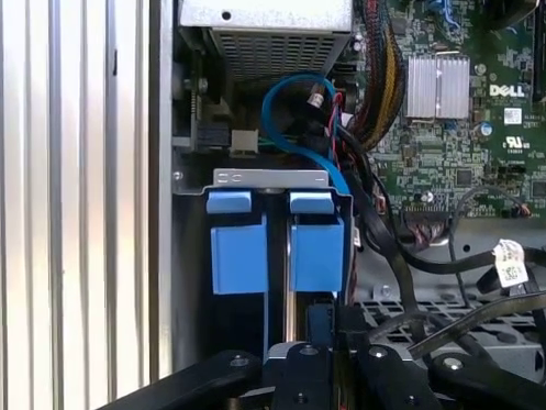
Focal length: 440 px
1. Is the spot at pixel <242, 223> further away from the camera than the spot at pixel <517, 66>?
no
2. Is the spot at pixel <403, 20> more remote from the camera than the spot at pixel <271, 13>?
yes
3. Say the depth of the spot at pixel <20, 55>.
319 millimeters
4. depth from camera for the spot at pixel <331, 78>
292 millimeters
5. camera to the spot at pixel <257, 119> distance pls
243 millimeters
